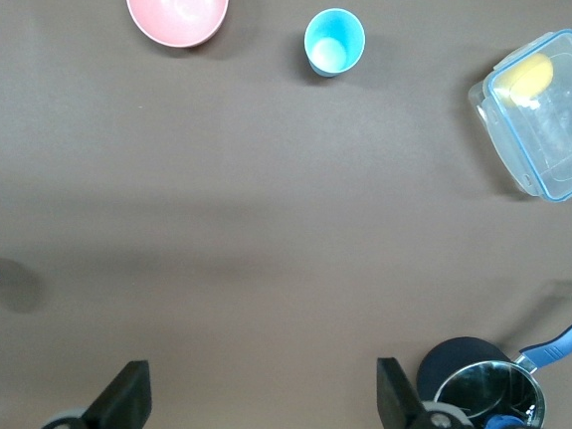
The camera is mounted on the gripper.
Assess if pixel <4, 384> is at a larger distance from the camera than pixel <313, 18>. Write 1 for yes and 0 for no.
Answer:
1
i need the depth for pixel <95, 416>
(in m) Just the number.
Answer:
0.113
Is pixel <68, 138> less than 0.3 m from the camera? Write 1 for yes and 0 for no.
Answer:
0
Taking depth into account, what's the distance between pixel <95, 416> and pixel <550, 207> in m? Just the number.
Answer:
0.676
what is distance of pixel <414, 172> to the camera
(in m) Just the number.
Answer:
0.588
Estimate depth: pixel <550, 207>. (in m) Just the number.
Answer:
0.593
